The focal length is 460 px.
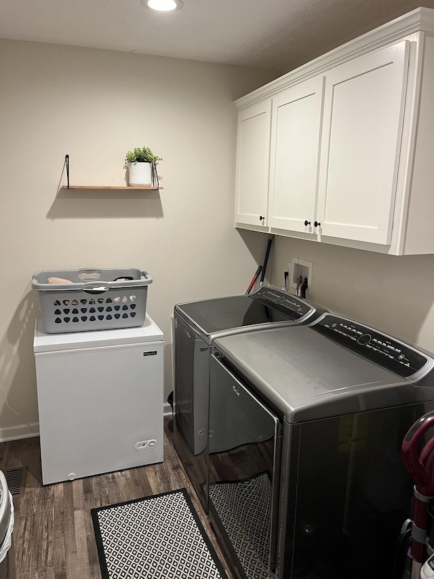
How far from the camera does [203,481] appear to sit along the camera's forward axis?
229 centimetres

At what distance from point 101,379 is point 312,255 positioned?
140 centimetres

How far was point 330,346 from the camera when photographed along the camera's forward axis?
6.35ft

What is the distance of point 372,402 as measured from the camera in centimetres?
152

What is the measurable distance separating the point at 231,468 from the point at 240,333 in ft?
1.95

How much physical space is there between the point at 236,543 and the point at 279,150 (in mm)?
1899

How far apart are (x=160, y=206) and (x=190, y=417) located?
133 cm

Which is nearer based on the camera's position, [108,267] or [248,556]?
[248,556]

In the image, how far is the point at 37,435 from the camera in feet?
9.64

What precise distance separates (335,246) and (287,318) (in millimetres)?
493

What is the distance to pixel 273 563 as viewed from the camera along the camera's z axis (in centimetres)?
158

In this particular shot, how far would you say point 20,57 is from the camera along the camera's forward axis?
2512 millimetres

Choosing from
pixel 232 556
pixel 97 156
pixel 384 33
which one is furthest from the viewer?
pixel 97 156

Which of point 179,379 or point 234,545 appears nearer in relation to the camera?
point 234,545

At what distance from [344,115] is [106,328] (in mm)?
1623

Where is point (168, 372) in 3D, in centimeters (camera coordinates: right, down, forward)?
(-34, 58, 317)

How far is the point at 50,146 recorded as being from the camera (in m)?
2.65

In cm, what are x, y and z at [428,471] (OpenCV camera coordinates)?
(58, 49, 124)

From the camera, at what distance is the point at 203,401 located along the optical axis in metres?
2.34

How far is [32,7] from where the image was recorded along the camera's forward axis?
203cm

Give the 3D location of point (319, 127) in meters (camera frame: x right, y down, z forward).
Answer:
(0.46, -0.73, 2.06)

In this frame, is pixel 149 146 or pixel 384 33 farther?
pixel 149 146

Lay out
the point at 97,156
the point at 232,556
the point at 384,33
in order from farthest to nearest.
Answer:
the point at 97,156
the point at 232,556
the point at 384,33
